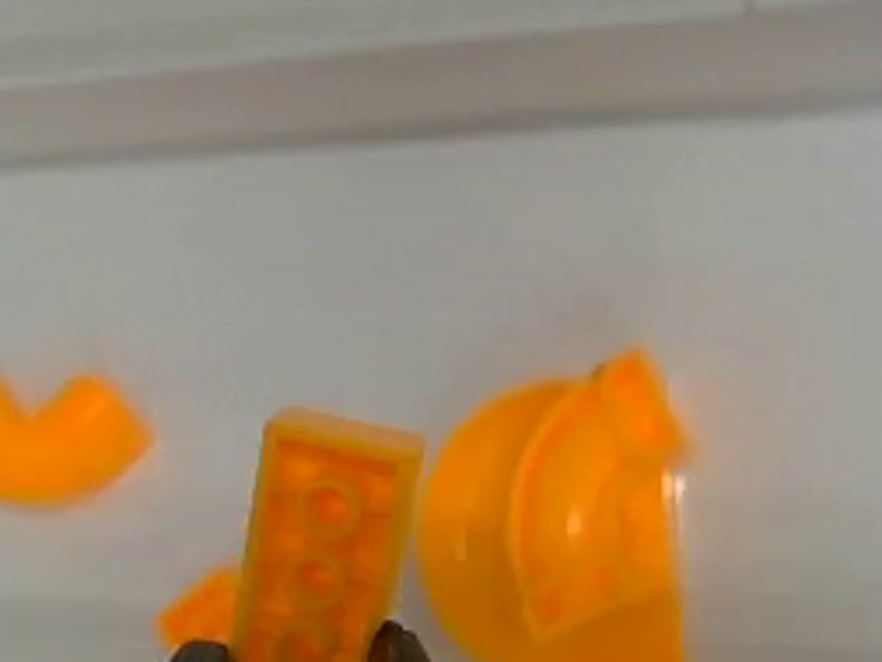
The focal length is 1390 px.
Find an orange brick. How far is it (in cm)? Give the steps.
Location: (337, 555)
Edges: (244, 557), (395, 585)
Span in the image = sqrt((395 - 244)^2 + (585 - 557)^2) = 154 px
Real span ≈ 1.6 cm
Distance from the camera = focal length * real span / span in the image = 1390 * 1.6 / 154 = 14.4 cm
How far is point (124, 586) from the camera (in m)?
0.24
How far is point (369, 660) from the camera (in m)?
0.14
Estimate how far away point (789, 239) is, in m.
0.21
